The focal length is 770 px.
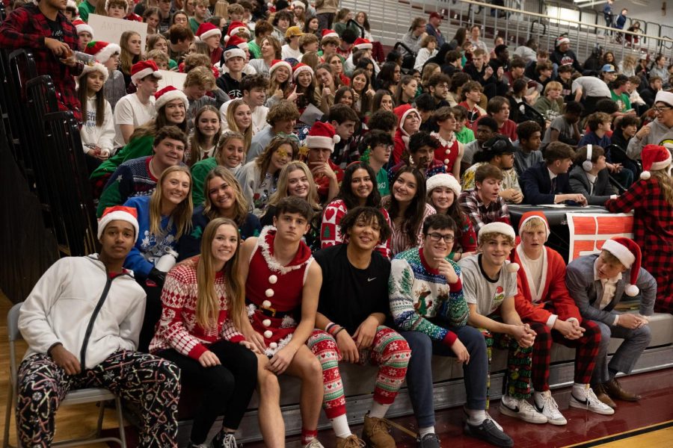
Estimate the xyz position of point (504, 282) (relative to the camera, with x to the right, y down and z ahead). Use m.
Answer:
(0.95, 0.33, 4.33)

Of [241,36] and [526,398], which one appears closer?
[526,398]

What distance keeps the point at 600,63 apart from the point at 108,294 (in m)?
12.6

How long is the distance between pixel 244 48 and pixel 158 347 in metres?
5.06

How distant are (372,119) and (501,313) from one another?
2.07 m

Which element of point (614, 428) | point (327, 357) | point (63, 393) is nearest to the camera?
point (63, 393)

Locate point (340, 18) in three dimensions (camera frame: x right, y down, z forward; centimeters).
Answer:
(6, -293, 1092)

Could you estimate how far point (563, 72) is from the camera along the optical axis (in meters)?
11.8

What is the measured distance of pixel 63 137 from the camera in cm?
421

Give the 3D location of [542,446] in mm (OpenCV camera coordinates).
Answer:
(1052, 1140, 3924)

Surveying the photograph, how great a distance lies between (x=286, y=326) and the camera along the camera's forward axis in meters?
3.73

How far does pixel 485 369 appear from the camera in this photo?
4.02 m

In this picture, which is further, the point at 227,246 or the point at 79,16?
the point at 79,16

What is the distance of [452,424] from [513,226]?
1.68 meters

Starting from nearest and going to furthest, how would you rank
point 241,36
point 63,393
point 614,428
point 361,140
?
point 63,393, point 614,428, point 361,140, point 241,36

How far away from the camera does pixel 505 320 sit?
436 centimetres

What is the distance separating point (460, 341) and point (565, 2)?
1845cm

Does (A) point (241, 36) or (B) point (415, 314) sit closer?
(B) point (415, 314)

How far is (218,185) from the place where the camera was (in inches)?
157

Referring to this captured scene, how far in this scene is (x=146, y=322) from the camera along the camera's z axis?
3641 mm

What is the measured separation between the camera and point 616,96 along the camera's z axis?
1141 cm

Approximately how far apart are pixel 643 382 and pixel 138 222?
135 inches

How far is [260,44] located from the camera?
8305 millimetres
